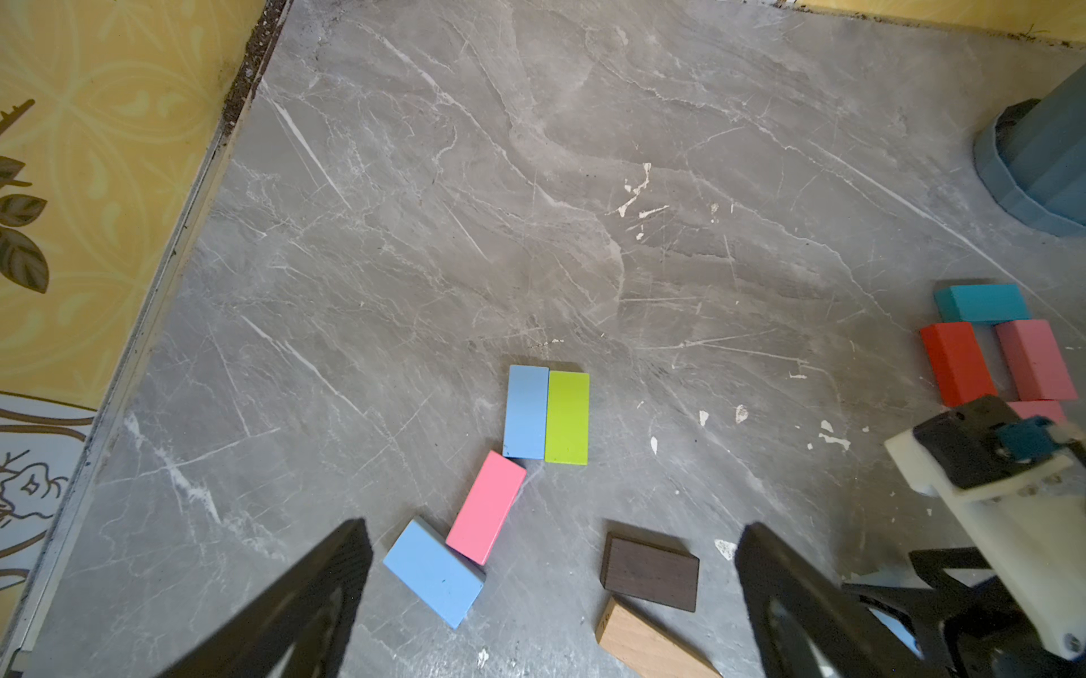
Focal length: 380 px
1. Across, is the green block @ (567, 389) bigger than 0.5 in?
Yes.
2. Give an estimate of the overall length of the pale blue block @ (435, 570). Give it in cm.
around 6.0 cm
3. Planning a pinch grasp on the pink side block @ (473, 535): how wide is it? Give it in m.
It measures about 0.028 m.
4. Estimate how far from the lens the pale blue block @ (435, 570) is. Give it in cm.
It's 23.9 cm away.
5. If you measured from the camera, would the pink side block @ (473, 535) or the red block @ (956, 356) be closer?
The pink side block is closer to the camera.
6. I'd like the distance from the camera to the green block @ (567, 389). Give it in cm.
Estimated at 27.4 cm.
